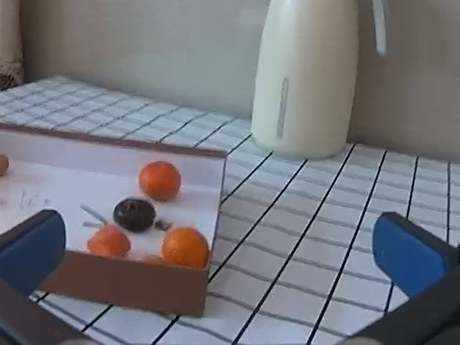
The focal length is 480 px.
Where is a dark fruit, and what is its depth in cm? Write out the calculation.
Location: (134, 214)
Endpoints: (113, 209), (153, 220)
Span in the image = √((153 − 113)² + (220 − 209)²) = 41 px
Physical span ≈ 3.8 cm
Depth = focal length × physical span ÷ span in the image = 480 × 3.8 ÷ 41 = 44.5 cm
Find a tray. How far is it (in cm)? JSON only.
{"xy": [63, 171], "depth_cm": 51.9}
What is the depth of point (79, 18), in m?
0.87
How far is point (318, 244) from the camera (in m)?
0.43
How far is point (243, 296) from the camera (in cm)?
35.2
